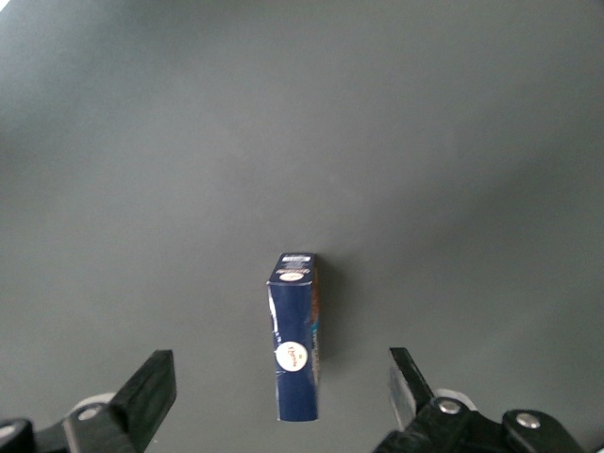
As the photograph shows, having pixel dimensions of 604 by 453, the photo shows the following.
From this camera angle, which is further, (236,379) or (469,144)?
(236,379)

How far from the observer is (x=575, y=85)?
0.389 meters

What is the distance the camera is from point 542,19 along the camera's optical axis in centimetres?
37.9

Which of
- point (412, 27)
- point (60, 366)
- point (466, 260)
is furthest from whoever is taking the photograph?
point (60, 366)

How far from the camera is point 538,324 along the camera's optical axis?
0.457 metres

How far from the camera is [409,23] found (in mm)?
389

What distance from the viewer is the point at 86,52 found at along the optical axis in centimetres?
42.7

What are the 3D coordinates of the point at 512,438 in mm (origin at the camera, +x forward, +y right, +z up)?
(91, 52, -51)

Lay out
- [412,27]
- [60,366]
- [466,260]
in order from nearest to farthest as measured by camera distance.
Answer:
[412,27] → [466,260] → [60,366]

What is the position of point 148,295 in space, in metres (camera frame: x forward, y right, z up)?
(0.490, -0.210, -0.087)

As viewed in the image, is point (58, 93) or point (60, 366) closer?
point (58, 93)

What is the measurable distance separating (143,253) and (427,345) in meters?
0.389

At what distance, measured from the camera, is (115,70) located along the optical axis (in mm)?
427

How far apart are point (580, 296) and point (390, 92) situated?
0.339 m

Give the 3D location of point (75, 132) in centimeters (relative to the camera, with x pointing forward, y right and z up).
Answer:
(44.7, -28.2, 12.2)

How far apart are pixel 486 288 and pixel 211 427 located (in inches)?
16.77

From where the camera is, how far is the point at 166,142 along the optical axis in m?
0.440

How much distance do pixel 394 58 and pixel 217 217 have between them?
0.275 meters

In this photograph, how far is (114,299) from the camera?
496 mm

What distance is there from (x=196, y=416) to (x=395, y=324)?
31.6 centimetres

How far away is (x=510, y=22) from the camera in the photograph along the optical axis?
382mm

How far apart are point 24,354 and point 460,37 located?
2.307 ft
